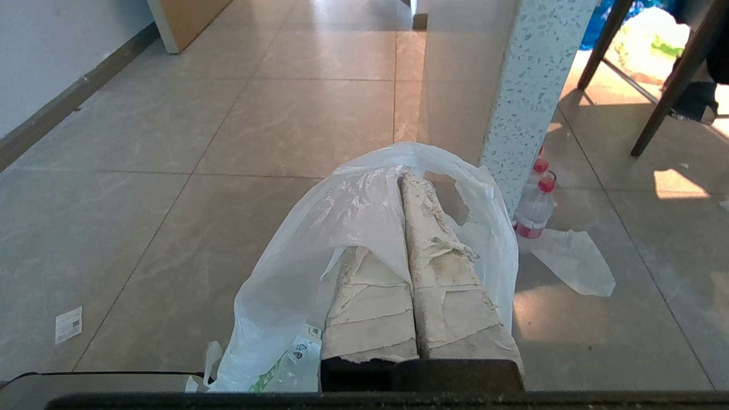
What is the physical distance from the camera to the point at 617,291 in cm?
82.2

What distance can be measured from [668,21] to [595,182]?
41.19 inches

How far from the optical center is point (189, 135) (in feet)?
4.12

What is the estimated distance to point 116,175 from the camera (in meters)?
1.12

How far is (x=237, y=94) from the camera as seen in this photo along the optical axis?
144.6 cm

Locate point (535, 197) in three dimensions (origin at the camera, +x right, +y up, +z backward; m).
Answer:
(0.373, 0.021, -0.802)

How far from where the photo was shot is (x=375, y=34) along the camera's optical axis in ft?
6.04

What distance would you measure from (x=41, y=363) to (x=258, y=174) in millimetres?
643

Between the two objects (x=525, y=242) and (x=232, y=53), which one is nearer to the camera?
(x=525, y=242)

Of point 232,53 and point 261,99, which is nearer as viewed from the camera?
point 261,99

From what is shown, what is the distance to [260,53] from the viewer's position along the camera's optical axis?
5.606 ft

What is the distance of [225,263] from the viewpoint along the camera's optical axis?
0.88 m

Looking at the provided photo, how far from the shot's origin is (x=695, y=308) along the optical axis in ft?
2.62

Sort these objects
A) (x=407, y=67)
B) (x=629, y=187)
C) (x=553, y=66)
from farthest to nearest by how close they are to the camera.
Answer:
1. (x=407, y=67)
2. (x=629, y=187)
3. (x=553, y=66)

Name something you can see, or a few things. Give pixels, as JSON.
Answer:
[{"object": "trash bag", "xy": [353, 228]}]

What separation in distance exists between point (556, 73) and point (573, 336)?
704mm

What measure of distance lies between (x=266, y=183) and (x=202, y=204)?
184 millimetres

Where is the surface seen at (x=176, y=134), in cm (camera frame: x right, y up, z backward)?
(-64.6, 24.9, -126.2)
